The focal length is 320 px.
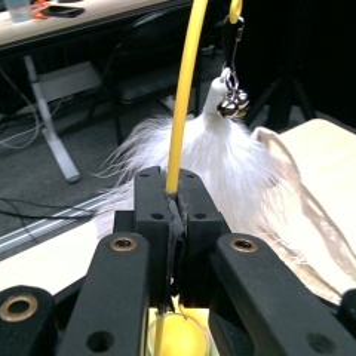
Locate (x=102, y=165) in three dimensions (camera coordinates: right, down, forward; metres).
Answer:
(-0.398, -0.067, 1.665)

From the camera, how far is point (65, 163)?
63.59 inches

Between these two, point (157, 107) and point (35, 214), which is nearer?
point (35, 214)

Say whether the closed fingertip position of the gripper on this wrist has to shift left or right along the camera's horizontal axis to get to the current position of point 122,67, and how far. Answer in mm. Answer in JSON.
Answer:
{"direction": "left", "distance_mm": 234}

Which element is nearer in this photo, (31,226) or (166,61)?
(31,226)

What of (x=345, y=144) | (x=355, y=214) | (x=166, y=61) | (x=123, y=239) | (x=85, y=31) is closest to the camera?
(x=123, y=239)

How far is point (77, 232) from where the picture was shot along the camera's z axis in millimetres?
538

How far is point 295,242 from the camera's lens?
50.8cm

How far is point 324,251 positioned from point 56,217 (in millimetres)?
1185

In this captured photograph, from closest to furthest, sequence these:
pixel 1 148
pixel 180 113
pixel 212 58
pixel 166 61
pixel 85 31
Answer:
pixel 180 113 < pixel 85 31 < pixel 166 61 < pixel 1 148 < pixel 212 58

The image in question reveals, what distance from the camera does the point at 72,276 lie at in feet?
1.56

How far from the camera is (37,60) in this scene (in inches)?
65.61

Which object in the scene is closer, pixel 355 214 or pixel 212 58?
pixel 355 214

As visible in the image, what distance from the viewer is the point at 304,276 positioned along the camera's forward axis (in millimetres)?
483

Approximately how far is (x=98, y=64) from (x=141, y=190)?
1.44 metres

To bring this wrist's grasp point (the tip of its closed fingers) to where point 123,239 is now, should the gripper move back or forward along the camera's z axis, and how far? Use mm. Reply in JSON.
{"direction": "back", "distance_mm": 41}

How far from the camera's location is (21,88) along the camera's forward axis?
1.83m

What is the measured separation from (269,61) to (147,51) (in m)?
0.59

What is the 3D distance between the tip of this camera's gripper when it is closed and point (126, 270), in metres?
0.05

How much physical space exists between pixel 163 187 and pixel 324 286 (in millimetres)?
447

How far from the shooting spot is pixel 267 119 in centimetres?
177.2

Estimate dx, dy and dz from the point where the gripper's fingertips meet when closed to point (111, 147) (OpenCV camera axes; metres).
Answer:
(-0.368, -0.178, 1.664)

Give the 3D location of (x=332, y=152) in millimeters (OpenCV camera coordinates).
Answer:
(307, -52, 689)

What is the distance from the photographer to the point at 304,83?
1.57 meters

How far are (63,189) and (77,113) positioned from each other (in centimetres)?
70.7

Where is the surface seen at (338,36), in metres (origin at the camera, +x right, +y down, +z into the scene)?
(0.604, -0.539, 1.305)

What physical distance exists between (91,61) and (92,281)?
162.6 cm
